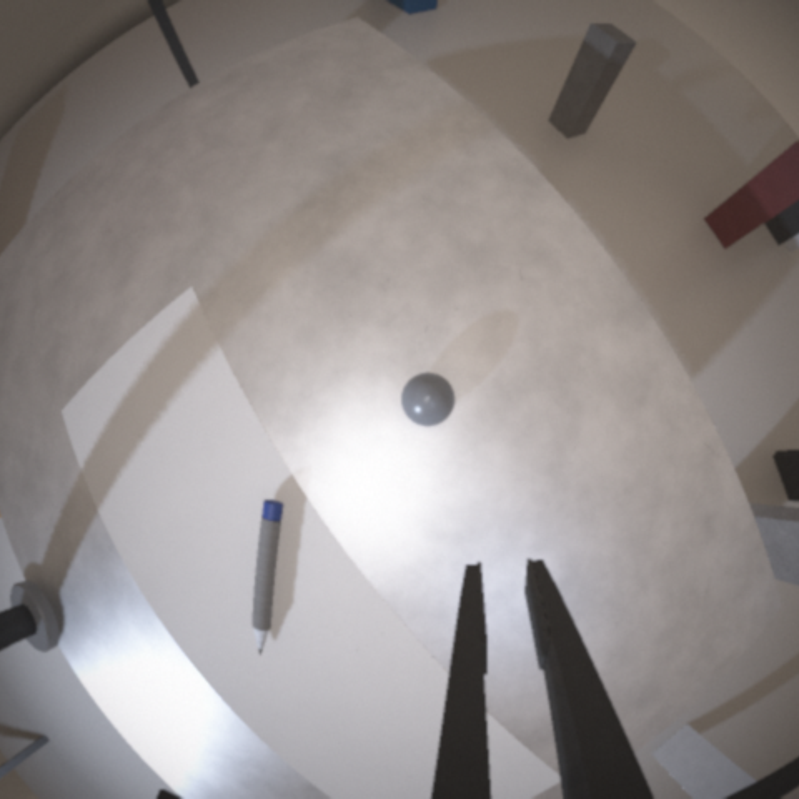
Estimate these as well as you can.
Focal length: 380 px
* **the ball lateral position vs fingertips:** 0.03 m left.
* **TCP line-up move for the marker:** 0.16 m left / 0.13 m down.
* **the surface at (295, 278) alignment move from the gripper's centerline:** 0.15 m left / 0.08 m up.
